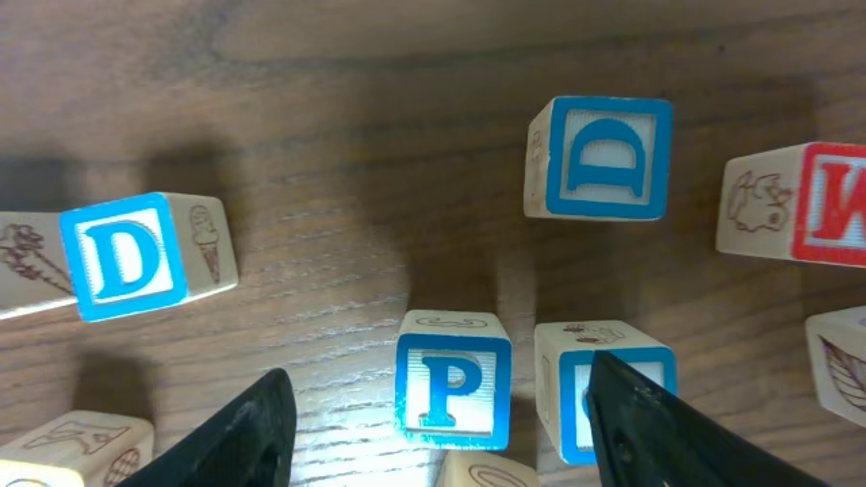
Input: Suppose something hits the block located at (452, 383) on the side opposite the wooden cube located at (88, 448). Does the block located at (452, 383) move left or right in the image?
Output: left
Input: A point further along the ray from the wooden cube located at (88, 448) past the block located at (452, 383) lies on which side of the block located at (452, 383), right or left?
Output: right
